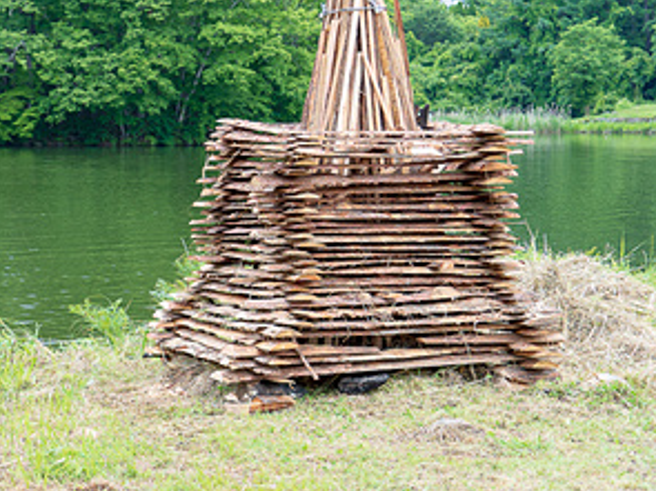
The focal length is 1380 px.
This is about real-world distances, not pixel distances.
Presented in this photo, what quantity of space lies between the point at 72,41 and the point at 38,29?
9.39ft

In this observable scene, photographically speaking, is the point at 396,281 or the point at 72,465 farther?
the point at 396,281

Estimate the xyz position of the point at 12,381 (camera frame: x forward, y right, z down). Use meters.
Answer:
(9.83, -2.29, 0.99)

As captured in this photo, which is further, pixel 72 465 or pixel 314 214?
pixel 314 214

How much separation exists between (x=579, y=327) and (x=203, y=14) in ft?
145

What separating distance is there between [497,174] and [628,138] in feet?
175

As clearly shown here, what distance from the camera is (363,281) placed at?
938 centimetres

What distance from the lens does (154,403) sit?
9.13 metres

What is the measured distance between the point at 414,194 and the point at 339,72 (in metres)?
1.26

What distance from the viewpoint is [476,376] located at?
32.1ft

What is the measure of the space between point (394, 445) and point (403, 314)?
169cm

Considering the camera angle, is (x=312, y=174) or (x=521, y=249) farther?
(x=521, y=249)

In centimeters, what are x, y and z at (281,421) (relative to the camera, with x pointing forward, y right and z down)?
(850, -29, 108)

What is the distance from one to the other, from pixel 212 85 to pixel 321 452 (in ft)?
159

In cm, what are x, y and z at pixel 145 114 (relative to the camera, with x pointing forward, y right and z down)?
(5476, -728, -526)

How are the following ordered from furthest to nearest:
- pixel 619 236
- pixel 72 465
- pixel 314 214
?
1. pixel 619 236
2. pixel 314 214
3. pixel 72 465

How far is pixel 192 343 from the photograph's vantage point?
9.40 metres

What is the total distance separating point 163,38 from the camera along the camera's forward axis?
52.2 metres

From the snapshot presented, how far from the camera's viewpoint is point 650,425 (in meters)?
8.64

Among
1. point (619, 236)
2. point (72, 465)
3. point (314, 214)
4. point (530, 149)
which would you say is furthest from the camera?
point (530, 149)

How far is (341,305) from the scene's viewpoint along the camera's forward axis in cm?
919

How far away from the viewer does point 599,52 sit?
258 ft

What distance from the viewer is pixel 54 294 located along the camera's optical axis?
53.0ft
